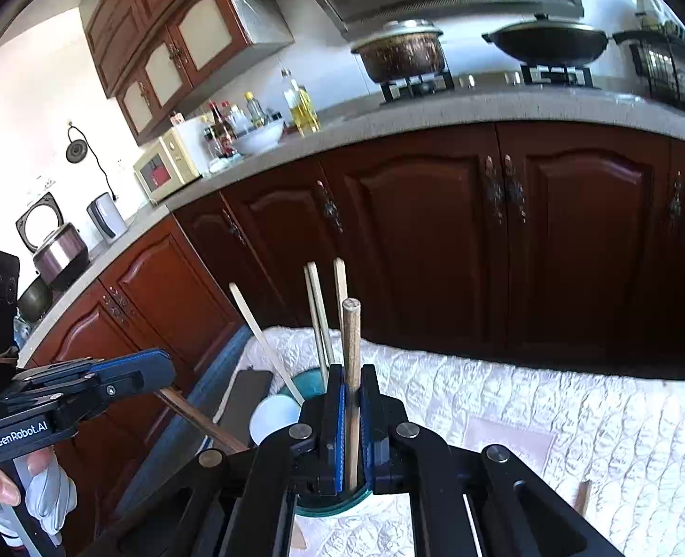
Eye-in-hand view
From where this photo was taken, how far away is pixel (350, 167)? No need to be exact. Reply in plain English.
I'd estimate 623 mm.
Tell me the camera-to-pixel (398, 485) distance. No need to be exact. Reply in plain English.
Depth: 63 mm.
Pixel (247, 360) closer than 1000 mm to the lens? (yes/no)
yes
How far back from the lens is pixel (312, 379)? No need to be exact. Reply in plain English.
Close to 242 mm.
